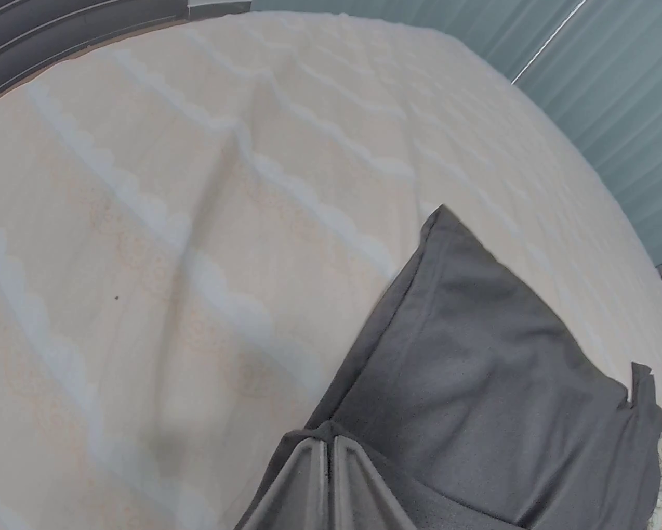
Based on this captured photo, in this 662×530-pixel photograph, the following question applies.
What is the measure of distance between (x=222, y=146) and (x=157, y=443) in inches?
6.32

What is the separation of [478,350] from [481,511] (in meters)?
0.092

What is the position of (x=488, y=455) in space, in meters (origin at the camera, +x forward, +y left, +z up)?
(0.113, -0.089, -0.102)

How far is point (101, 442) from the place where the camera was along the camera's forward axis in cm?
6.7

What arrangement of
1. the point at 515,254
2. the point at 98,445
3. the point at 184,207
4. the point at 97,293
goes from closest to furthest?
the point at 98,445 < the point at 97,293 < the point at 184,207 < the point at 515,254

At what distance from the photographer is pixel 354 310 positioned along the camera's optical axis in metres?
0.135

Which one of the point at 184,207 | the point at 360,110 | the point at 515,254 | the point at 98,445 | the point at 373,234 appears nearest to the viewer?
the point at 98,445

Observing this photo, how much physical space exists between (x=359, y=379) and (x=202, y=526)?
0.091 metres

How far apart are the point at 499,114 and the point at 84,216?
611 millimetres

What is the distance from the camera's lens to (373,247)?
0.158m

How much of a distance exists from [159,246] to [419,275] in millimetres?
136

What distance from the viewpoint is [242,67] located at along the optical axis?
21.9 centimetres

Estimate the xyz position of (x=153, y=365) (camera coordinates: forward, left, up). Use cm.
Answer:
(8.9, 7.0, -3.8)

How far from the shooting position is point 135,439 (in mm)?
73

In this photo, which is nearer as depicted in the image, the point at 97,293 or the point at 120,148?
the point at 97,293

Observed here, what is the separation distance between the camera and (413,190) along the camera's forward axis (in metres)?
0.196

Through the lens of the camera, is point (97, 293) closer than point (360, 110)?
Yes

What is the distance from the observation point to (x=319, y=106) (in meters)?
0.224

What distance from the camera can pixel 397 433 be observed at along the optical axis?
4.13 inches

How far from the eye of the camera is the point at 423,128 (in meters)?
0.267

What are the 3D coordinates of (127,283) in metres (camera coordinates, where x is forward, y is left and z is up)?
(0.103, 0.091, -0.006)

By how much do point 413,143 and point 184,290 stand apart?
228 millimetres
